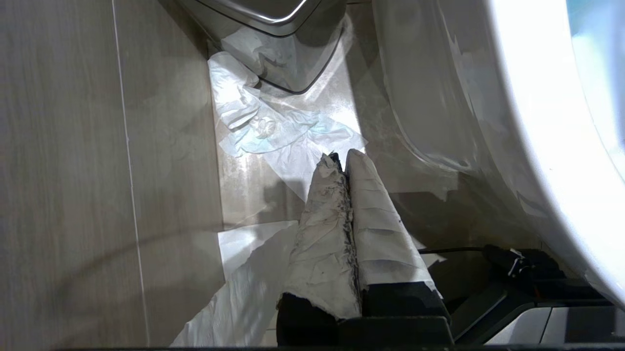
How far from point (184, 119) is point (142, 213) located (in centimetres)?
18.3

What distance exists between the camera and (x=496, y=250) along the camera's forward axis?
504 mm

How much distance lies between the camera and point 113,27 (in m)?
0.34

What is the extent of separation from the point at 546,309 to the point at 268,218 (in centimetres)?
44.9

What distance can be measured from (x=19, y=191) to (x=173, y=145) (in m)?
0.24

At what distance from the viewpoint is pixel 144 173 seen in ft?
1.27

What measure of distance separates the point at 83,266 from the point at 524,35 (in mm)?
378

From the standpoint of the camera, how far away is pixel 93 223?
29.8 cm

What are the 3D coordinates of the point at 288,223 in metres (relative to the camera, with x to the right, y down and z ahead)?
(-0.048, 0.084, 0.630)

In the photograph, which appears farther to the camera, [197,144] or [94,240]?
[197,144]

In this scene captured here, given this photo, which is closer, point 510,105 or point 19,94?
point 510,105

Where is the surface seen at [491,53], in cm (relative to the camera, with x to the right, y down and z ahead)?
(11.1, -7.9, 19.9)

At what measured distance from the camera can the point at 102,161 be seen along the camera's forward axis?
0.32 m

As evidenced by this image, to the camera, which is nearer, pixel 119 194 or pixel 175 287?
pixel 119 194

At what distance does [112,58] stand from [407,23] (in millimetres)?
463

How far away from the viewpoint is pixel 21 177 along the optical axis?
0.759 ft

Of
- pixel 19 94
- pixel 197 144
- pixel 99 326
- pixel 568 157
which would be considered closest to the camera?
pixel 568 157

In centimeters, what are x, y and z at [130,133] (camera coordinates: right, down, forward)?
(-20.7, -5.4, 36.5)

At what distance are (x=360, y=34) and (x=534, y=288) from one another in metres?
0.52

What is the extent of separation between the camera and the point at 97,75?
315mm

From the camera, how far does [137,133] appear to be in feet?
1.24

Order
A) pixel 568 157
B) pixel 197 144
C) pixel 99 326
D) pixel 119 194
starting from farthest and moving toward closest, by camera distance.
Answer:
pixel 197 144 > pixel 119 194 > pixel 99 326 > pixel 568 157

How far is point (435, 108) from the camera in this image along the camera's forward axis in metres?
0.59
